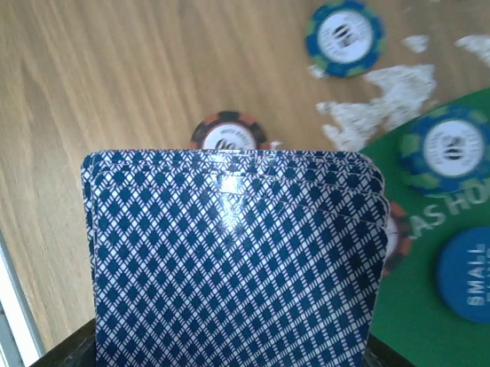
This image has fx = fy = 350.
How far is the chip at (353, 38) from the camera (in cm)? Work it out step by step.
Physical size ≈ 3.9 cm
Edge pixels: (306, 38), (383, 38)
Size in the image = 383 - 306 = 77 px
Depth = focal length · physical size / size in the image = 350 · 3.9 / 77 = 17.7 cm
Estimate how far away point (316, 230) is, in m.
0.07
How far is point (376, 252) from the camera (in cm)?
6.8
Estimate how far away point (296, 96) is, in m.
0.18
